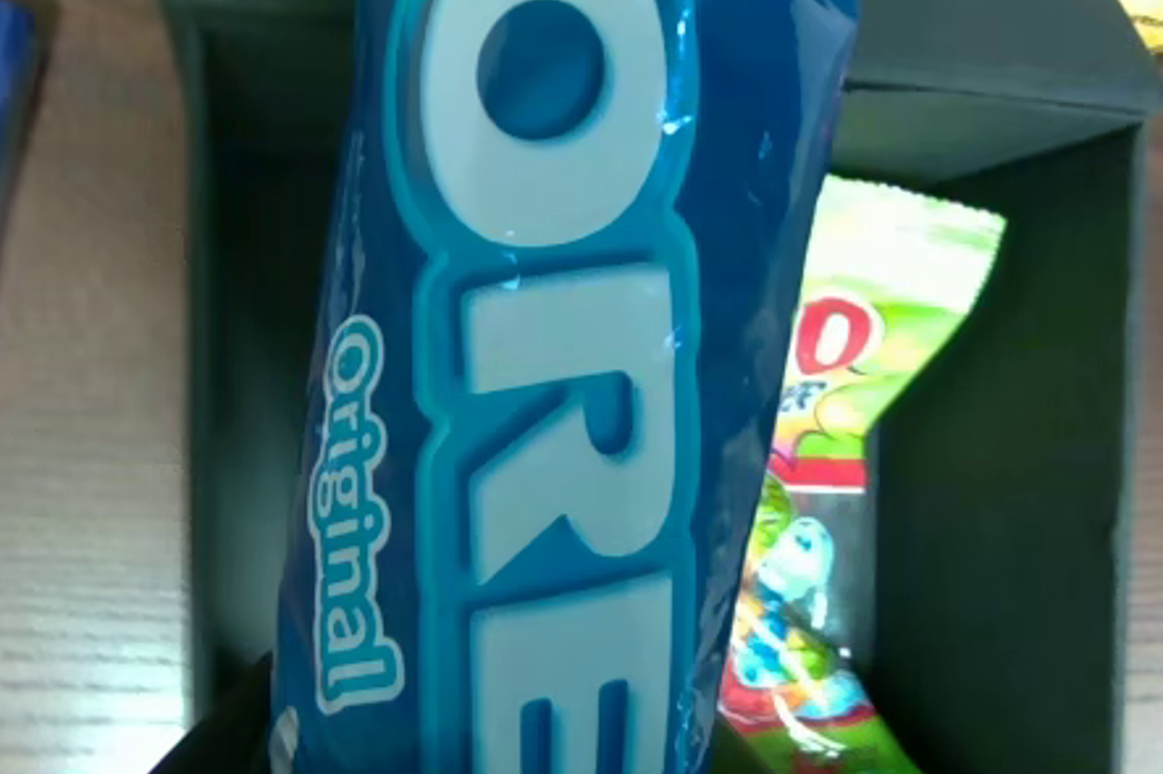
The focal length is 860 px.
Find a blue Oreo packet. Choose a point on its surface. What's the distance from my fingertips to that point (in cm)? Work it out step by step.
Where the fingertips would meet: pixel (451, 703), depth: about 9.5 cm
Blue Oreo packet: pixel (602, 64), depth: about 6.9 cm
Ahead = object depth - fingertip depth = 6.9 - 9.5 = -2.6 cm
Right of the fingertips: about 1.3 cm
Down from the fingertips: about -6.1 cm
Distance = sqrt(ahead^2 + right^2 + down^2) = sqrt((-2.6)^2 + 1.3^2 + (-6.1)^2) = 6.8 cm
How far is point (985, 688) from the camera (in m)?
0.213
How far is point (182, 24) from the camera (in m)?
0.135
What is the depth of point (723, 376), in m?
0.071
